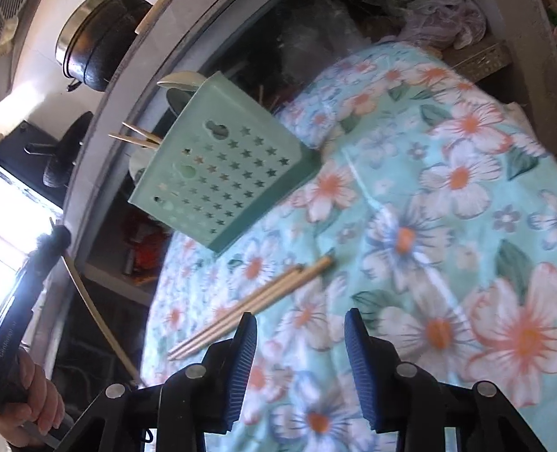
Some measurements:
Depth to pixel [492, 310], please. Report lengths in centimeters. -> 10.6 cm.
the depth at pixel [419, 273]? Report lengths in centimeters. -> 14.7 cm.
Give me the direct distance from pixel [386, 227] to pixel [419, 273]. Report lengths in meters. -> 0.044 m.
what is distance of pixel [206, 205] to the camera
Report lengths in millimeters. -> 313 mm.
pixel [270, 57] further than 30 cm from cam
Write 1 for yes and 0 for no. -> 1
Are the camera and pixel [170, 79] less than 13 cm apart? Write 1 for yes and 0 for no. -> 0
